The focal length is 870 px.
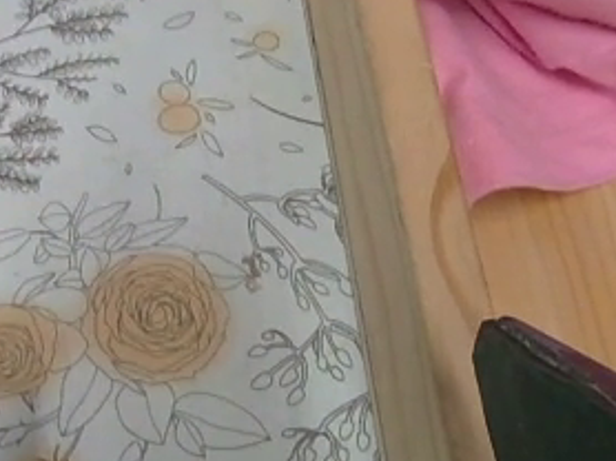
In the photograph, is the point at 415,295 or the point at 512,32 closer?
the point at 415,295

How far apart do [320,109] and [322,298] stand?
0.213 ft

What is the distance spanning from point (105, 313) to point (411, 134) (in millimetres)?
95

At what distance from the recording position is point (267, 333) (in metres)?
0.24

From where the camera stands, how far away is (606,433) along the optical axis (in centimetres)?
10.2

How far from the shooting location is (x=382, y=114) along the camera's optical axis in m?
0.21

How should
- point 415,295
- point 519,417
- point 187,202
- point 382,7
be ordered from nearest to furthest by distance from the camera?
point 519,417 → point 415,295 → point 382,7 → point 187,202

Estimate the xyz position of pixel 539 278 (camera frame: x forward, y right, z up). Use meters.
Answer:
(0.254, 0.066, -0.014)

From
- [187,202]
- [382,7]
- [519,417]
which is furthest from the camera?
[187,202]

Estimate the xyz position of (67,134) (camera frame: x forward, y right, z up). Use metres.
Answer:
(0.258, -0.073, 0.029)

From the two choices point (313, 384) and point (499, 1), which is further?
point (499, 1)

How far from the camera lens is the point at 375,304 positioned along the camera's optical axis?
232mm

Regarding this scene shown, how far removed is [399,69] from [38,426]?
0.424 ft

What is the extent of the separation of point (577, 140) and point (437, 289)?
0.10 metres

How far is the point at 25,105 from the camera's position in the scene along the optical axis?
0.26 m

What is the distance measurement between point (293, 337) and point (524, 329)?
10.9cm

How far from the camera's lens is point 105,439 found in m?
0.22

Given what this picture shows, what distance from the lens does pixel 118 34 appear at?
0.28 meters

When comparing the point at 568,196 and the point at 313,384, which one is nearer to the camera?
the point at 313,384

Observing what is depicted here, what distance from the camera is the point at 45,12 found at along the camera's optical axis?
0.28 metres

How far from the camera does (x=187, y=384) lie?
0.23 metres

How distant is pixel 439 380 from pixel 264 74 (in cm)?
13.1

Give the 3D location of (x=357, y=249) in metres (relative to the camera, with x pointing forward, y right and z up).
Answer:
(0.247, 0.014, -0.005)
